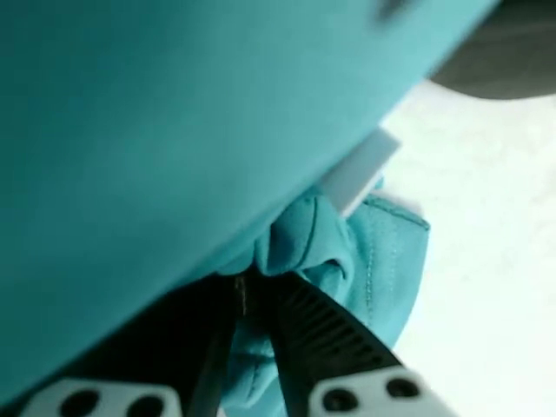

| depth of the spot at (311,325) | 9.6 cm |
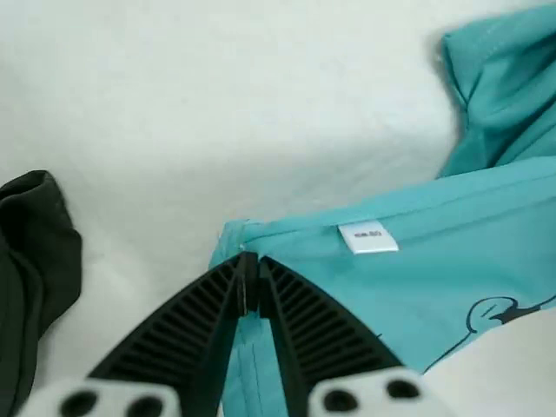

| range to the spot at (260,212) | 21.8 cm |
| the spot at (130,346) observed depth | 8.7 cm |
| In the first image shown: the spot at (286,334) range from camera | 9.4 cm |
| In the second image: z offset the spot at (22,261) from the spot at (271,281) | 9.4 cm |
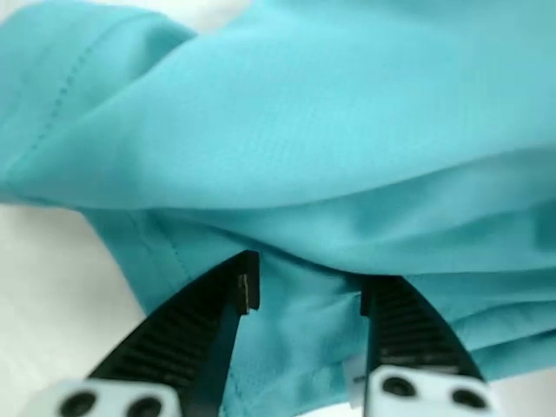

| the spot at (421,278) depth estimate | 13.0 cm |
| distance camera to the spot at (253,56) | 8.8 cm |
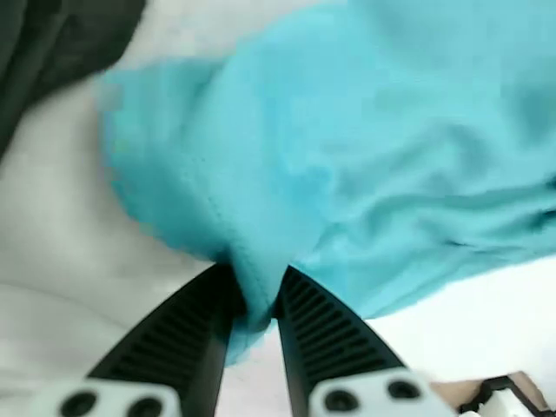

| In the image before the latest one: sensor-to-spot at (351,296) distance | 13.4 cm |
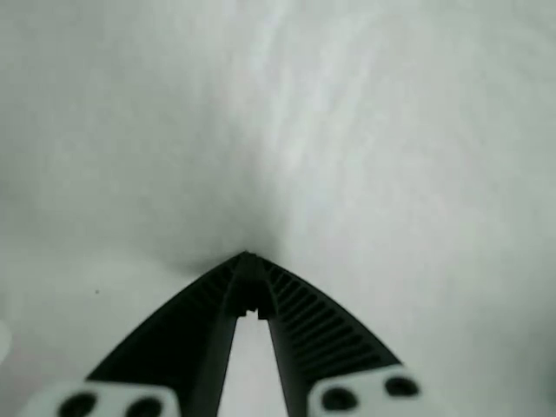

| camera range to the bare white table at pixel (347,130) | 11.1 cm |
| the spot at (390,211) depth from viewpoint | 11.8 cm |
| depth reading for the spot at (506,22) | 10.3 cm |
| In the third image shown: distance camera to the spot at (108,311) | 13.4 cm |
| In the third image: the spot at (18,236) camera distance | 12.6 cm |
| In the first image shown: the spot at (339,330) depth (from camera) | 9.5 cm |
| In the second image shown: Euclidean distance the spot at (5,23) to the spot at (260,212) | 16.1 cm |
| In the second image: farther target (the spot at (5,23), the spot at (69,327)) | The spot at (69,327) |
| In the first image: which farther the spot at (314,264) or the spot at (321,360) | The spot at (314,264) |
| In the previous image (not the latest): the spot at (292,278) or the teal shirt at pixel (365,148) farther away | The teal shirt at pixel (365,148) |
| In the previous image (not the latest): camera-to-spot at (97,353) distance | 20.4 cm |
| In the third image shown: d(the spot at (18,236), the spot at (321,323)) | 10.3 cm |
